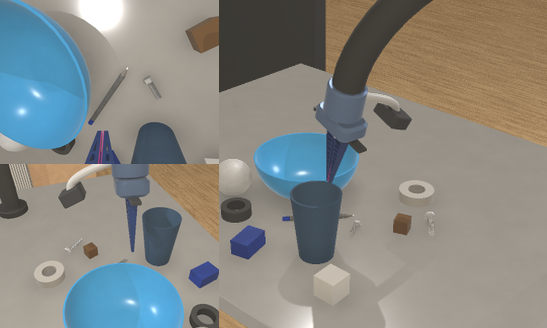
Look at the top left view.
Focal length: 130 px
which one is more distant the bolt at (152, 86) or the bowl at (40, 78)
The bowl.
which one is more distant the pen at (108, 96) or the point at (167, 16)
The pen at (108, 96).
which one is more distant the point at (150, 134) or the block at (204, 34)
The point at (150, 134).
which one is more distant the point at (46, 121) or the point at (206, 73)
The point at (46, 121).
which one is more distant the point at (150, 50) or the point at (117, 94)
The point at (117, 94).
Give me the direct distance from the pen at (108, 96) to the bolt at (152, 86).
Around 0.066 metres.
